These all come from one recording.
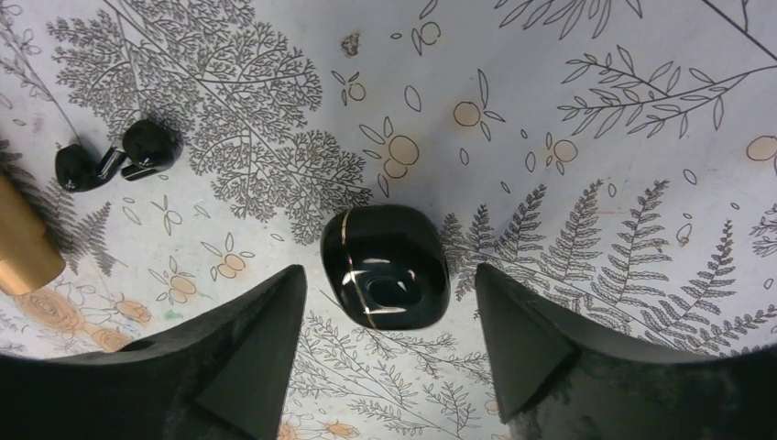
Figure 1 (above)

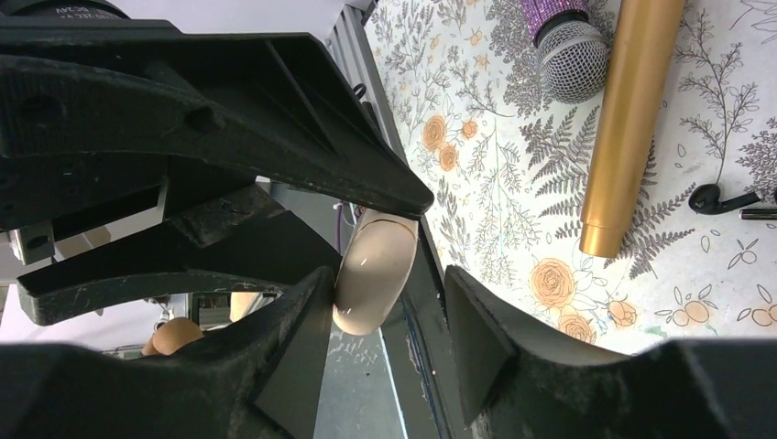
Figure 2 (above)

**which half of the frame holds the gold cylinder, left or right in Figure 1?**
left

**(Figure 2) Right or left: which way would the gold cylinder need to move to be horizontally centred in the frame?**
left

